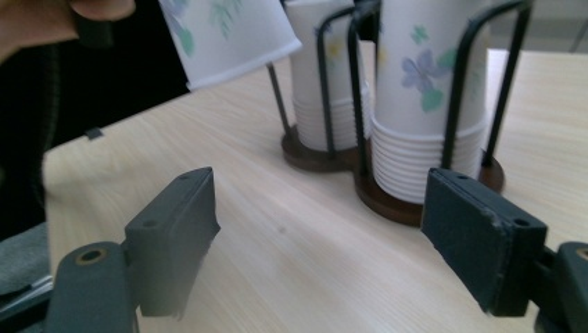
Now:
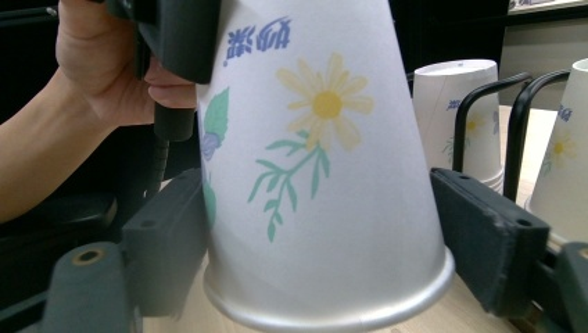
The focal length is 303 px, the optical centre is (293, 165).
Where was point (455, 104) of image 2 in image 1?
[315, 29]
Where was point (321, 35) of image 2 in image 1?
out of view
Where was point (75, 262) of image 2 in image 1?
on the gripper
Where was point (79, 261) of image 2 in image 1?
on the gripper
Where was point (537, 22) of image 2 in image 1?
out of view
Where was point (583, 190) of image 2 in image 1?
[395, 90]
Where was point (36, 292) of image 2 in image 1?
out of view
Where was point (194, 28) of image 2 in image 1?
out of view
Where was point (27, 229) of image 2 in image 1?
out of view
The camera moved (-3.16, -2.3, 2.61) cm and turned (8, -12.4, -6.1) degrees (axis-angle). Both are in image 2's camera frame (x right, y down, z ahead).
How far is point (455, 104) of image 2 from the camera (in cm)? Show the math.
In image 1: (315, 29)
Lens distortion: small
Corrected for the turn = (315, 29) rotated by (-8, 12.4, 6.1) degrees = (392, 79)
Disparity in x = 392 - 455 = -63 px
Pixels from centre = 392 - 293 = 99 px
Depth = (focal length * move right - pixels from centre * move ahead) / disparity = (303 * (-3.16) - 99 * 2.61) / (-63) = (-957.48 - 258.39) / (-63) = -1215.87 / (-63) = 19.3 cm
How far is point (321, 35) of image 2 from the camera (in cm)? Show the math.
In image 1: out of view, so can't triangulate
Depth by eye: about 5.6 cm
